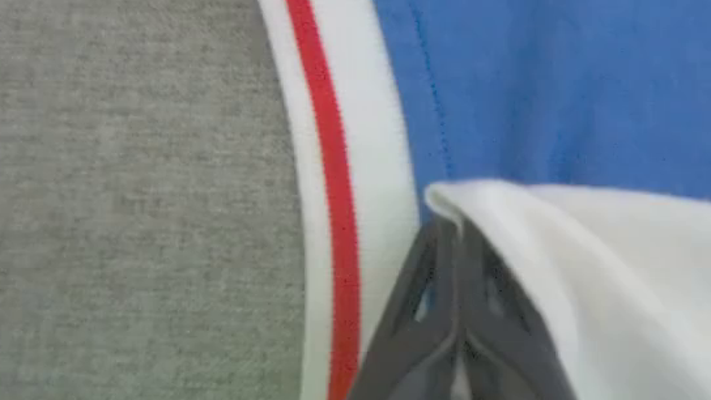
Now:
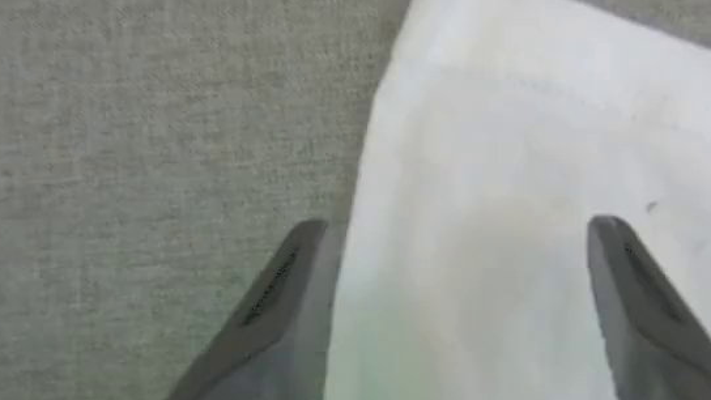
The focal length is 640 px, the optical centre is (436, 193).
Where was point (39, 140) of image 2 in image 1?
out of view
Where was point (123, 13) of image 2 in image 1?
out of view
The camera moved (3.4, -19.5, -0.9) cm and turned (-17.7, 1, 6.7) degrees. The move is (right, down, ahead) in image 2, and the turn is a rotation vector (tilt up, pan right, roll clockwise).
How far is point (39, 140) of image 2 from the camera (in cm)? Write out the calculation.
Same point in image 1: out of view, so can't triangulate
Depth by eye ≈ 11.6 cm
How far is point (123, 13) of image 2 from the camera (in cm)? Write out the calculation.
Same point in image 1: out of view, so can't triangulate
Depth by eye ≈ 11.9 cm
